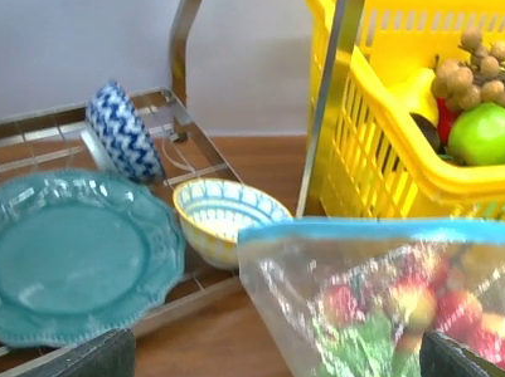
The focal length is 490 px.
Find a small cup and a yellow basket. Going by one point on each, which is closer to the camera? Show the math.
Small cup: at (126, 151), depth ≈ 48.6 cm
Yellow basket: at (380, 170), depth ≈ 41.5 cm
Compare the depths: 41.5 < 48.6
Closer: yellow basket
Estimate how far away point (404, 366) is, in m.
0.306
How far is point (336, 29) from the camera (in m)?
0.354
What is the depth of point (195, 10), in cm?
51.1
